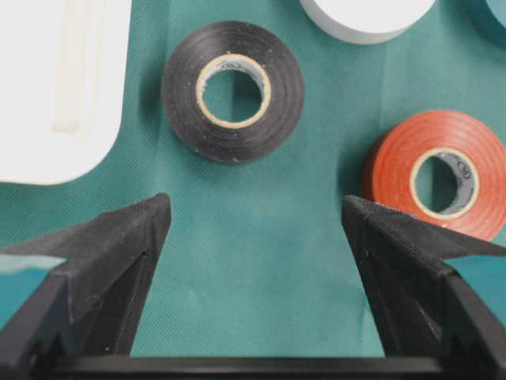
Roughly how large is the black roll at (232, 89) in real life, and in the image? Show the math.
True size ≈ 6.9 cm
Edges: (232, 21), (232, 162)
Size in the image = 162 − 21 = 141 px
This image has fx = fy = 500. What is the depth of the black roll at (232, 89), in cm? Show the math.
Distance from the camera = focal length × true size / size in the image = 500 × 6.9 / 141 = 24.5 cm
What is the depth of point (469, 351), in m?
0.087
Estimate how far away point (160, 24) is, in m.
0.262
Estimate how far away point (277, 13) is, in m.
0.268
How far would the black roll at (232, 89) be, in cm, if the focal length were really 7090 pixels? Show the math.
Distance from the camera = focal length × true size / size in the image = 7090 × 6.9 / 141 = 347.0 cm
